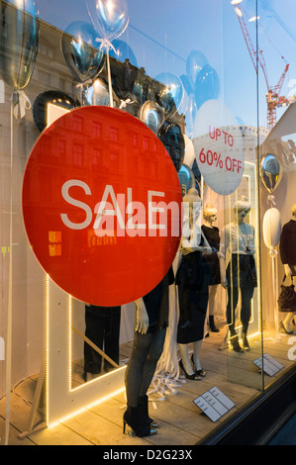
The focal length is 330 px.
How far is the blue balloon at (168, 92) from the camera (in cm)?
194.5
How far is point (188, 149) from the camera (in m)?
2.082
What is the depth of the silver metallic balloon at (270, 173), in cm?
287.3
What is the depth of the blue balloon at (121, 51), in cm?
174.3
